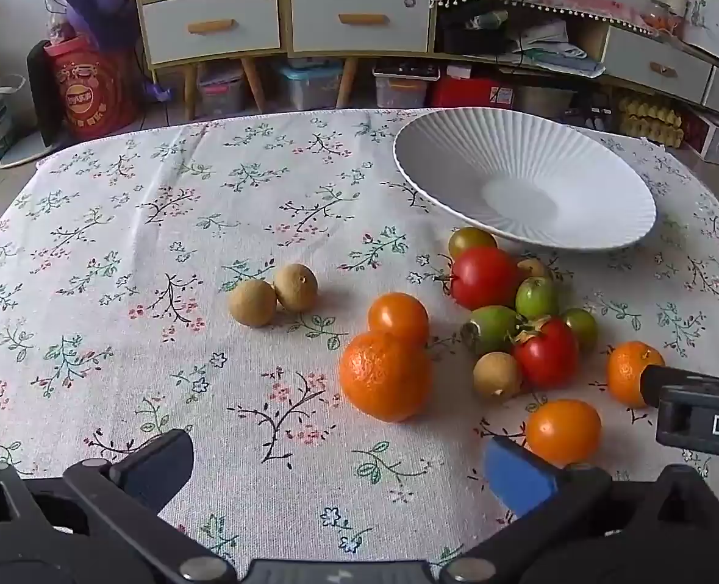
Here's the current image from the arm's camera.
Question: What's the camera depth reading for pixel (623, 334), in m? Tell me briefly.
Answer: Roughly 0.257 m from the viewpoint.

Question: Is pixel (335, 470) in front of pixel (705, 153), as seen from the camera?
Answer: yes

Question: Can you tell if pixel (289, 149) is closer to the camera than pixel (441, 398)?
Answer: no

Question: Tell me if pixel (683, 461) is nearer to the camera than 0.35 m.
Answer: yes

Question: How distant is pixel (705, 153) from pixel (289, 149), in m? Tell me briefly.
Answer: The distance is about 1.670 m.

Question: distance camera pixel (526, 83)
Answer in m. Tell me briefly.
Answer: Depth: 1.207 m.

